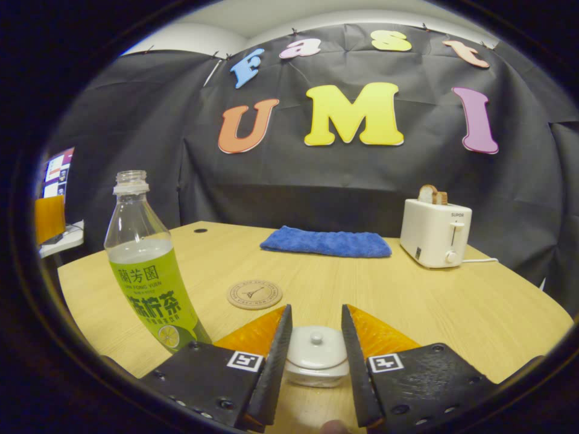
Looking at this photo, what's the depth of the toaster @ column 435, row 233 (centimeters)? No need to be exact. Tell me briefly.
=> The toaster @ column 435, row 233 sits 32 centimeters from the camera.
Is the distance from the camera to the point at column 441, row 251 smaller than the distance from the camera to the blue towel @ column 325, row 242?
=> yep
Let me know the depth of the point at column 353, row 207. In centimeters, please. No need to be exact. Use a full sentence.
=> The camera's distance to the point at column 353, row 207 comes out to 61 centimeters.
Given the point at column 249, row 179 and the point at column 300, row 272, return the one closer to the camera. Use a full sentence.
=> Of the point at column 249, row 179 and the point at column 300, row 272, the one in front from the camera's view is the point at column 300, row 272.
Any idea how far the point at column 441, row 251 is from the blue towel @ column 325, row 242 (centimeters)? No need to be exact. Use a full sentence.
=> A straight line from the point at column 441, row 251 to the blue towel @ column 325, row 242 would be 30 centimeters long.
If I'm looking through this camera, how far away is the point at column 396, row 249 (centimeters)? No need to be exact. Use a full sentence.
=> As far as I can tell, the point at column 396, row 249 is 47 centimeters from the camera.
what's the real distance the point at column 442, row 189 to the toaster @ column 435, row 233
In centimeters, please. No need to be exact. Use a full sentence.
=> The straight-line distance between the point at column 442, row 189 and the toaster @ column 435, row 233 is 26 centimeters.
